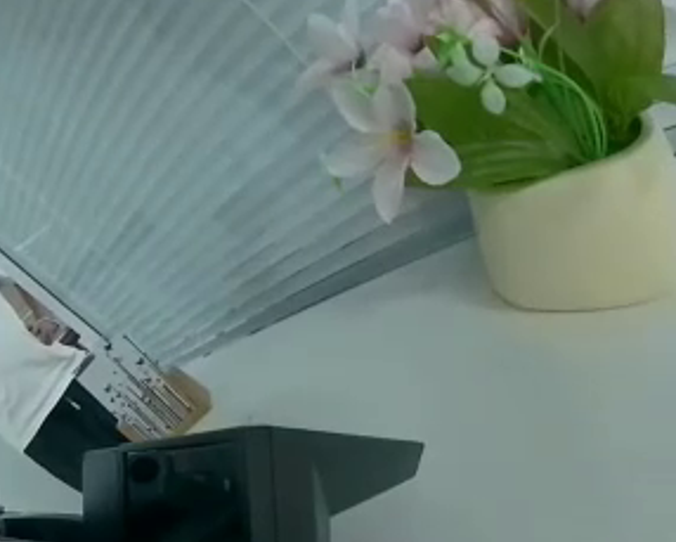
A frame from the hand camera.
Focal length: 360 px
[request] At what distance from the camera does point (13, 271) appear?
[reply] 47.7 cm
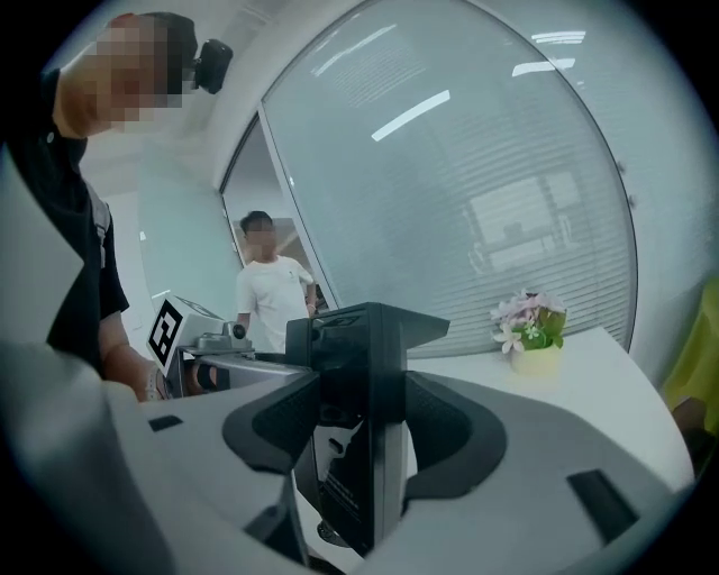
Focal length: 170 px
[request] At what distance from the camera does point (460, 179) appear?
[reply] 38.0 cm
